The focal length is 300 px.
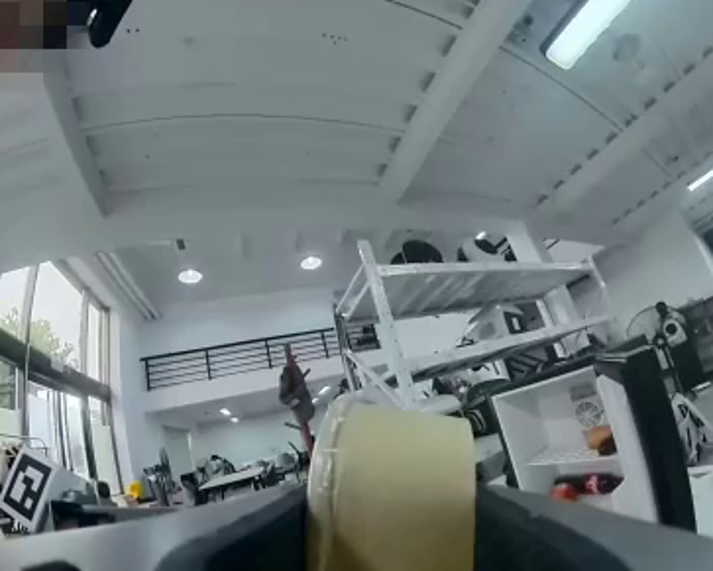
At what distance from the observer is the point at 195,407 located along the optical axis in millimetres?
6266

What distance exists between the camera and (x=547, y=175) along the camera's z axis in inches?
99.67

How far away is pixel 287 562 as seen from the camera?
0.061m

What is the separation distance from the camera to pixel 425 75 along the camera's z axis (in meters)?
1.543

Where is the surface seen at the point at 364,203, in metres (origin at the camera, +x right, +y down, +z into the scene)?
(0.052, -0.605, 2.186)

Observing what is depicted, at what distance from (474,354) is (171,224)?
1.865m

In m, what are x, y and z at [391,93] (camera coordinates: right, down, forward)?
(0.179, -1.126, 1.624)

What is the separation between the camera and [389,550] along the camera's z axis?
64mm

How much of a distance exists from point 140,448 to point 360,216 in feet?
20.964

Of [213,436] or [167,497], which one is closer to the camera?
[167,497]

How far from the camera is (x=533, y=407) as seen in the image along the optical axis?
83.1cm

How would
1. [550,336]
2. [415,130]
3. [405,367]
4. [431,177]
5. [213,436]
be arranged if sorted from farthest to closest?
1. [213,436]
2. [431,177]
3. [415,130]
4. [550,336]
5. [405,367]

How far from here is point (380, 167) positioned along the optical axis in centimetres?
214.5

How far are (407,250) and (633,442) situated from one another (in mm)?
1539

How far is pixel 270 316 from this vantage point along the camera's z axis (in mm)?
7310

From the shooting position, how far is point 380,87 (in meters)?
1.574

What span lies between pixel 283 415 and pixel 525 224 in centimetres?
681.1

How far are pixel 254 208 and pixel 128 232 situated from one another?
0.798m

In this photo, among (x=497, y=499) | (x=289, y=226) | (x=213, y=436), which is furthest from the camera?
(x=213, y=436)

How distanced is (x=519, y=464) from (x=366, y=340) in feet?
22.690

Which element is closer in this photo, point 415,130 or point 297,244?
point 415,130

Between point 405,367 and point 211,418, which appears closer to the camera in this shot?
point 405,367

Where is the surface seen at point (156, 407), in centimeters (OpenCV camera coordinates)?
(-470.5, 259.4, 588.1)
